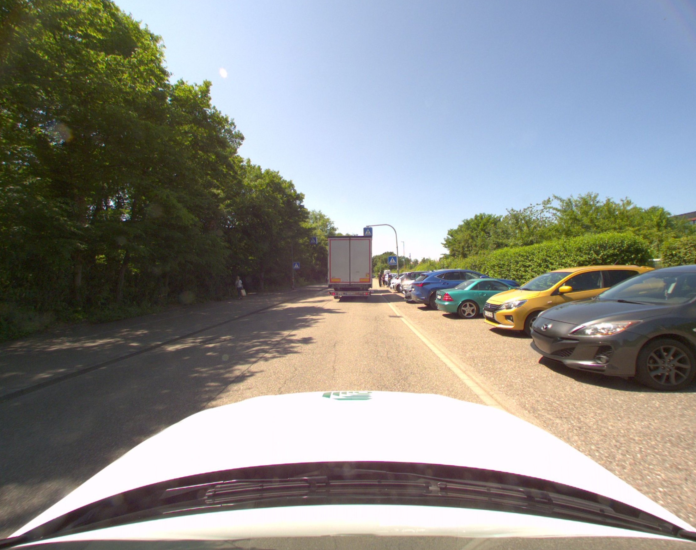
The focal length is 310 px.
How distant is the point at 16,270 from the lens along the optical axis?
900 centimetres

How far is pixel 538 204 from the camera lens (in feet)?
107

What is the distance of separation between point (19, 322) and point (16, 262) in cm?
203

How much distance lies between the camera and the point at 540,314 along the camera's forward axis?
5047mm

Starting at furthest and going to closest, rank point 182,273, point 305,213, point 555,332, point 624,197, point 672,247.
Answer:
1. point 305,213
2. point 182,273
3. point 624,197
4. point 672,247
5. point 555,332

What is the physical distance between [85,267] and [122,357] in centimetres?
806

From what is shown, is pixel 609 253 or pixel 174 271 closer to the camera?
pixel 609 253

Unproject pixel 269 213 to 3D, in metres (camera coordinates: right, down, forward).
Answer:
(-6.63, -5.14, 25.66)

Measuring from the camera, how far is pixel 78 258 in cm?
1152

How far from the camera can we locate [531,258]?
14.6 m

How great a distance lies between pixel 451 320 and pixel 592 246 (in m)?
6.21

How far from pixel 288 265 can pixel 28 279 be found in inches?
1191

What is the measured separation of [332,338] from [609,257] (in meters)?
10.5

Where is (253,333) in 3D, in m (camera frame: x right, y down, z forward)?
(-2.62, 1.60, 8.43)

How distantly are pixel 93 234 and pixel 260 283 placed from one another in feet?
78.8

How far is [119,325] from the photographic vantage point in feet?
33.4

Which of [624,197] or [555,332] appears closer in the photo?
[555,332]

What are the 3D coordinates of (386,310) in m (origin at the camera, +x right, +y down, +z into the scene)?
(1.66, 1.54, 13.49)

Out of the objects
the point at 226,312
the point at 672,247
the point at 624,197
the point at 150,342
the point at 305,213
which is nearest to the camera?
the point at 150,342

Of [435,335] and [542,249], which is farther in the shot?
[542,249]

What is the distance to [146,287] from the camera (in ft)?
46.3

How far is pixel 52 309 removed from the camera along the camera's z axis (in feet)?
33.6

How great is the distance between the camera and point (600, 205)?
17.8m
